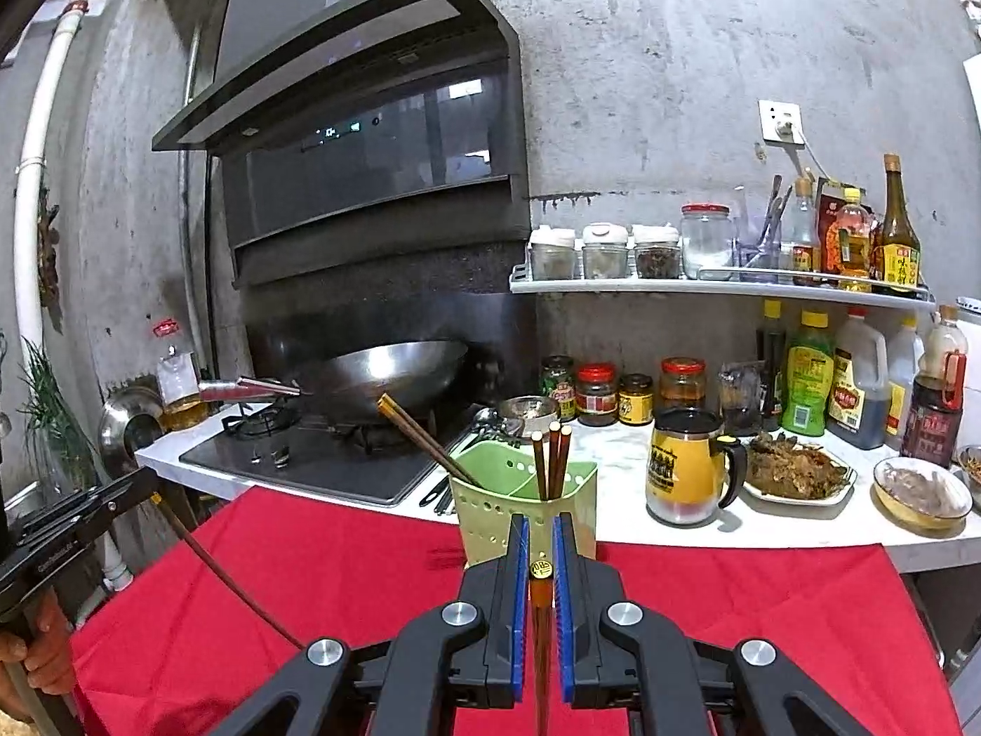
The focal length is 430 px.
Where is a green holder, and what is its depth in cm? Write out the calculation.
Location: (493, 503)
Edges: (454, 505), (596, 496)
Size in the image = √((596 - 454)² + (505 - 496)²) = 142 px
Actual size ≈ 14.3 cm
Distance = focal length · actual size / size in the image = 430 · 14.3 / 142 = 43.3 cm
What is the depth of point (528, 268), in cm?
77.3
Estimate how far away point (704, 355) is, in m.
0.812
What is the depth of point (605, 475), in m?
0.673
